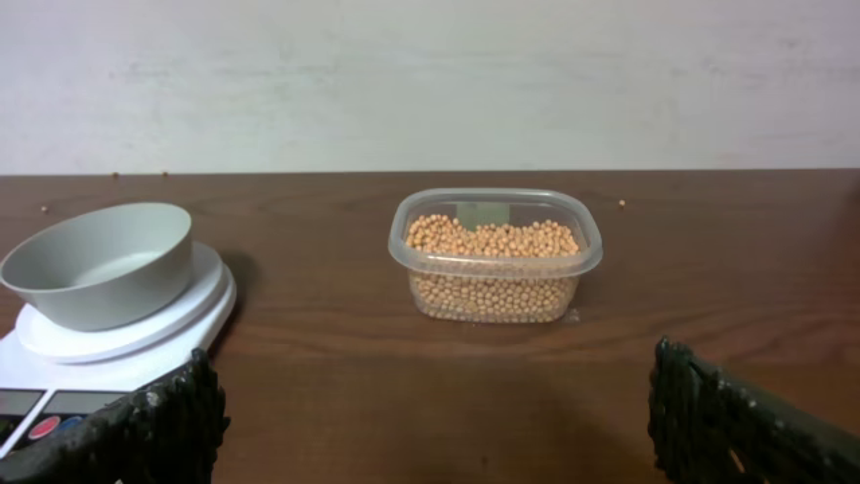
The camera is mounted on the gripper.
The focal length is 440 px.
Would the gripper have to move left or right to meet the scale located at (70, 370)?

left

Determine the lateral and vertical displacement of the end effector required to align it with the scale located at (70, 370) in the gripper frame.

0.244 m to the left; 0.133 m down

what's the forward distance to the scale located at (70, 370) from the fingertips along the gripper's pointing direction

~0.158 m

